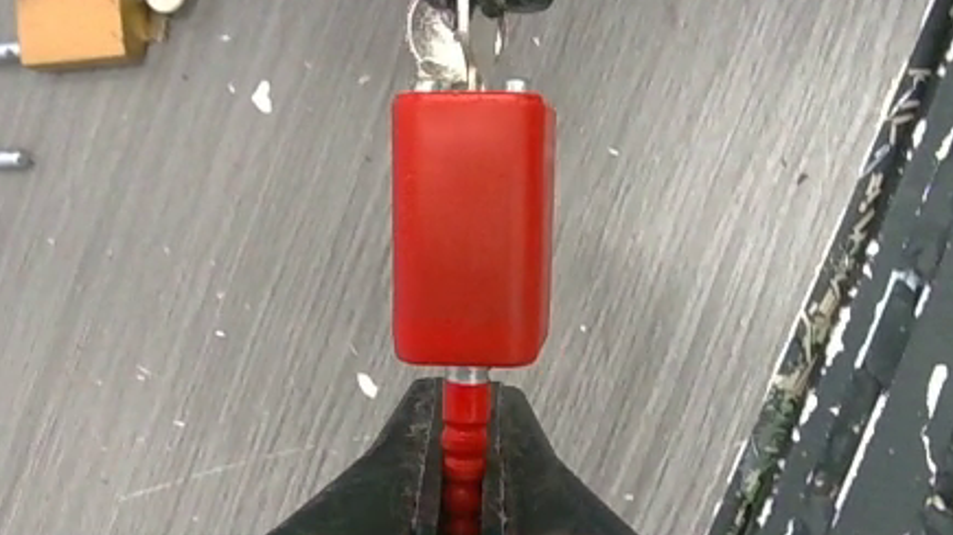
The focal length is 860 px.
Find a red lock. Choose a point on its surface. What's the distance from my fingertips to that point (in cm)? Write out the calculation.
Where the fingertips would meet: at (456, 402), depth ≈ 14.9 cm
Red lock: at (472, 152), depth ≈ 9.4 cm
Forward = object depth - fingertip depth = 9.4 - 14.9 = -5.5 cm
Right of the fingertips ≈ 0.3 cm
Down from the fingertips ≈ -3.3 cm
Straight-line distance = √(forward² + right² + down²) = √((-5.5)² + 0.3² + (-3.3)²) = 6.4 cm
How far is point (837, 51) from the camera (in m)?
0.25
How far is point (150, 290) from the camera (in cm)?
30.4
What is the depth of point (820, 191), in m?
0.25
